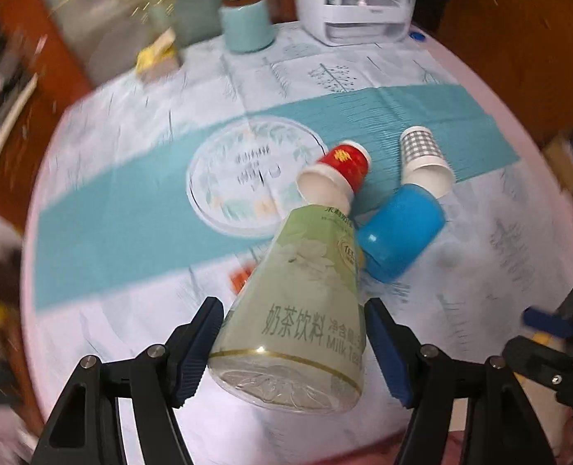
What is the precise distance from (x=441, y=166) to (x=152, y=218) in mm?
409

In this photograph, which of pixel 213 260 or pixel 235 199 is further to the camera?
pixel 235 199

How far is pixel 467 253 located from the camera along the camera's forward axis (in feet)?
0.974

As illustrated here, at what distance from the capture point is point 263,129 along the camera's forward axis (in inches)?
15.43

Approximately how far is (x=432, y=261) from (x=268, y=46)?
590mm

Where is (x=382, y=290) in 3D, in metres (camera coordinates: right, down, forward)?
(0.117, 0.072, 0.291)

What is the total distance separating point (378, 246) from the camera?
25.3 centimetres

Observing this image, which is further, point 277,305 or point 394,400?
point 394,400

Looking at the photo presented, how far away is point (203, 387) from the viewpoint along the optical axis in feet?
0.852

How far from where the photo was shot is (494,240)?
299 mm

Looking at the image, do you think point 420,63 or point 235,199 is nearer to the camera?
point 235,199

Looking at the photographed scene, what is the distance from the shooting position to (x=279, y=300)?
9.0cm

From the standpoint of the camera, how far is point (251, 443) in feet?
0.755

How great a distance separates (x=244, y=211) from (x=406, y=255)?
8.45 inches

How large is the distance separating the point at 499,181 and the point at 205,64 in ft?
2.241

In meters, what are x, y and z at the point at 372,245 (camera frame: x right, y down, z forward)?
(0.090, 0.013, 0.254)

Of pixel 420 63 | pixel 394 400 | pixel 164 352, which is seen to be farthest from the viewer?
pixel 420 63

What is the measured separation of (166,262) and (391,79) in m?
0.545

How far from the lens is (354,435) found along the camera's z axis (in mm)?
227

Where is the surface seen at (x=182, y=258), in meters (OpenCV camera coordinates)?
(-0.141, 0.035, 0.322)

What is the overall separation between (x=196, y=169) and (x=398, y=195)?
29.5 cm

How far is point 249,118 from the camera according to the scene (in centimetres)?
40.5

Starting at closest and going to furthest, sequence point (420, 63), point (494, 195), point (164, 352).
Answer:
point (164, 352) < point (494, 195) < point (420, 63)
